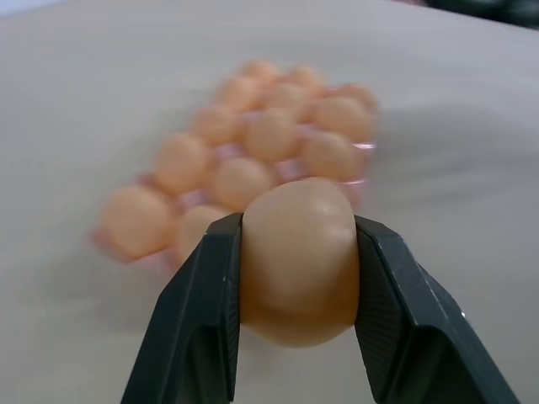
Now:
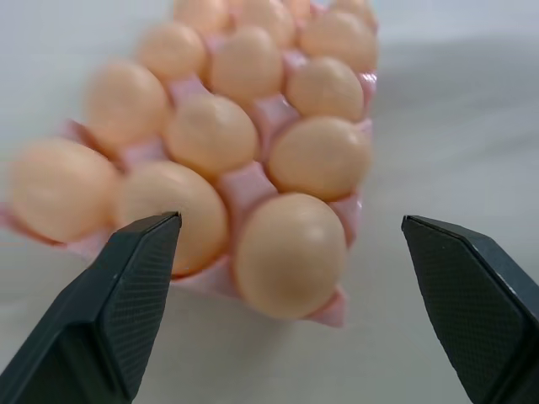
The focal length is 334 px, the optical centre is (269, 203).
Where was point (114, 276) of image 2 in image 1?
on the gripper
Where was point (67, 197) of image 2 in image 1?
[140, 223]
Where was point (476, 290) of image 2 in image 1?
on the gripper
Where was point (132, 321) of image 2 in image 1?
on the gripper
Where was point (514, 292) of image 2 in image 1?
on the gripper
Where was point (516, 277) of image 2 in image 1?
on the gripper
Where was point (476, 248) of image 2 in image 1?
on the gripper
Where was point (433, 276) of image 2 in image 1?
on the gripper
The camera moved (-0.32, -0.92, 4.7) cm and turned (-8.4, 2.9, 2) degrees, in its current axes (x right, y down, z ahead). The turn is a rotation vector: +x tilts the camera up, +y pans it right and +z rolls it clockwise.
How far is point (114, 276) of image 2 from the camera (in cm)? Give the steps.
Same point in image 1: it moves with the camera, so can't triangulate
Depth: about 6.2 cm
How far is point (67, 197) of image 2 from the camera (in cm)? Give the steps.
Same point in image 1: (140, 223)
Lens distortion: small
Without the rotation = (140, 223) rotated by (8.4, -2.9, -2) degrees = (120, 179)
Parallax in x = 120 - 67 = 53 px
Pixels from centre = 120 - 269 = -149 px
Depth = (focal length * move right - pixels from centre * move ahead) / parallax = (334 * (-0.32) - (-149) * 4.7) / 53 = (-106.88 - (-700.3)) / 53 = 593.42 / 53 = 11.2 cm
